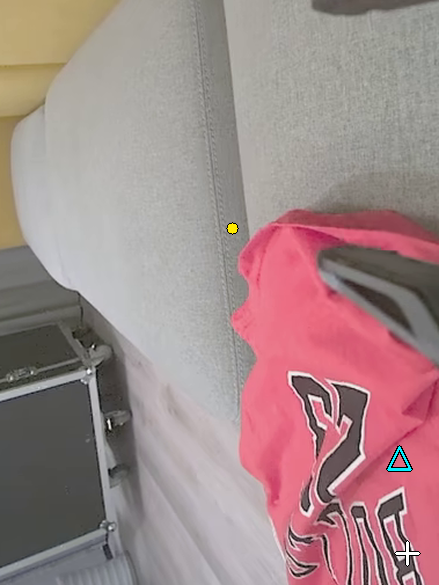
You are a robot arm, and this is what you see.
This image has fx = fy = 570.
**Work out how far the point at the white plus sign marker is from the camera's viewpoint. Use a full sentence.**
The range from the camera to the point at the white plus sign marker is 12.3 inches.

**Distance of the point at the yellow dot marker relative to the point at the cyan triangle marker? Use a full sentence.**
Going straight from the point at the cyan triangle marker to the point at the yellow dot marker covers 13.7 inches.

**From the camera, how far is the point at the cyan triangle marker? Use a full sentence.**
The distance from the camera to the point at the cyan triangle marker is 11.7 inches.

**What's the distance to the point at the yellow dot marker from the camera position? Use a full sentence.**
The z-distance from the camera to the point at the yellow dot marker is 23.8 inches.

